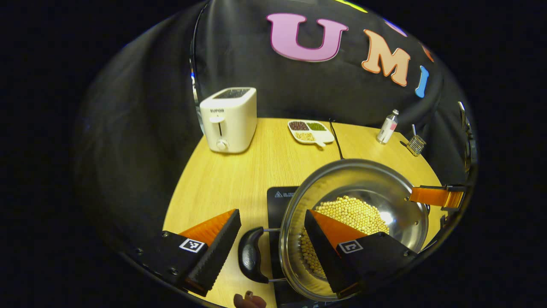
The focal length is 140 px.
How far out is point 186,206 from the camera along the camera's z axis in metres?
0.234

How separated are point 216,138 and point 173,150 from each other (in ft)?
0.855

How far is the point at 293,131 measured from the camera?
18.29 inches

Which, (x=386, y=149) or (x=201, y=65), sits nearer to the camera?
(x=201, y=65)

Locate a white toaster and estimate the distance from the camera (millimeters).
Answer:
(228, 120), 303 millimeters

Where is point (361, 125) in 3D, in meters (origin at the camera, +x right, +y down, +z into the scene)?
(0.471, -0.195, 0.620)

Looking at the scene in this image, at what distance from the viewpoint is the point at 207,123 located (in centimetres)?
30.6

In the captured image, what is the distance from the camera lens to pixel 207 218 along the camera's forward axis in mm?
223

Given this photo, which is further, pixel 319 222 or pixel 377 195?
pixel 377 195

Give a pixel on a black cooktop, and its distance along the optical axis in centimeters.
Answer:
(280, 196), 23.2 centimeters

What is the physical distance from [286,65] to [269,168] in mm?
441

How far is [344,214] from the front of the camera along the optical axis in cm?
18.6

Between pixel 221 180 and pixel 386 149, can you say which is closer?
pixel 221 180

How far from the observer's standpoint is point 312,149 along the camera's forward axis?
42.3 cm

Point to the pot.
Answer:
[363, 188]

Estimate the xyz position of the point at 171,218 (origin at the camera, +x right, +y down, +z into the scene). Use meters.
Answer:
(-0.221, 0.149, 0.202)

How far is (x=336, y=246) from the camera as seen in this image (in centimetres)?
7.1

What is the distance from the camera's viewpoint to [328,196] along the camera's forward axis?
8.12 inches

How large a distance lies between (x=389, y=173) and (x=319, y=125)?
378 millimetres

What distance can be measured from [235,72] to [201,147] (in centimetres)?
36.4
